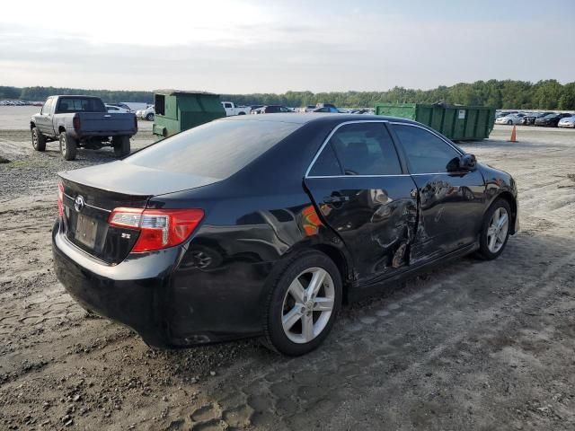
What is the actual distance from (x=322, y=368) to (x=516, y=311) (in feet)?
6.36

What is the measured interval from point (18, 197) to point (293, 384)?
23.1ft

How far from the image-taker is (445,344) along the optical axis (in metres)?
3.36

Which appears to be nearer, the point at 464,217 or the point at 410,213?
the point at 410,213

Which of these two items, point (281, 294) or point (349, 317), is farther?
point (349, 317)

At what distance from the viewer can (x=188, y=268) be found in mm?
2533

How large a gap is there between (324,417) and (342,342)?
2.78ft

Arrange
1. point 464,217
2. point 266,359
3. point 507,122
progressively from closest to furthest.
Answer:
point 266,359 → point 464,217 → point 507,122

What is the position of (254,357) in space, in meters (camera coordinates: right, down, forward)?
(-0.22, 0.97, 3.14)

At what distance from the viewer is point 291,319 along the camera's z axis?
304cm

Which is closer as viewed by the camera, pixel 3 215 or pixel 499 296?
pixel 499 296

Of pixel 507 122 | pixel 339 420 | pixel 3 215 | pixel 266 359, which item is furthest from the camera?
pixel 507 122

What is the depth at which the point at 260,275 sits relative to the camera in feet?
9.06

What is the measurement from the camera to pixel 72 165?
1197 cm

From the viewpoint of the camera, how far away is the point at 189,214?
2.54 m

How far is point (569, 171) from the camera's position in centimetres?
1302

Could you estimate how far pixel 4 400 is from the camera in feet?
8.70

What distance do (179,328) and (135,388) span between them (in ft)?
1.82

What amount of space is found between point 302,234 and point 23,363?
6.55 ft

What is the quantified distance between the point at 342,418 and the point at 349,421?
0.04 m

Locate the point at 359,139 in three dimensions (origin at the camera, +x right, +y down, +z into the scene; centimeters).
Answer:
(57, -60, 367)

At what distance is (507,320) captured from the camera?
3.76 m

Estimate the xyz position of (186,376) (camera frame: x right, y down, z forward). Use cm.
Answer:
(-64, 102, 291)
